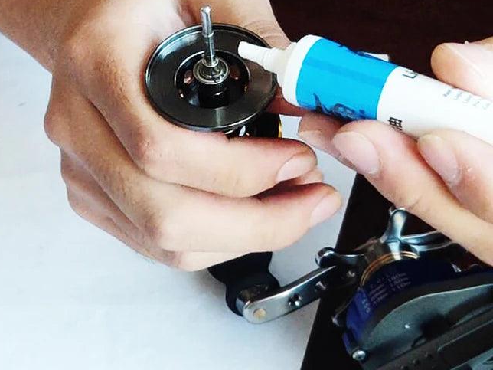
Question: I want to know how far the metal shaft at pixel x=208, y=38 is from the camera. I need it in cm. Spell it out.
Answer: Thirty centimetres

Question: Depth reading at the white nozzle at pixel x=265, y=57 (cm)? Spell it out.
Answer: Thirty centimetres

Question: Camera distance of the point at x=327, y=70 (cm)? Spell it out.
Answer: Twenty-nine centimetres

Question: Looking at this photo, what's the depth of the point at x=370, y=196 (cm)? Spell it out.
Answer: Forty centimetres

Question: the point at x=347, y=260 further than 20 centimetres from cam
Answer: Yes

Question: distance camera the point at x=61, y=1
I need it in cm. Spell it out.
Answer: Thirty-five centimetres

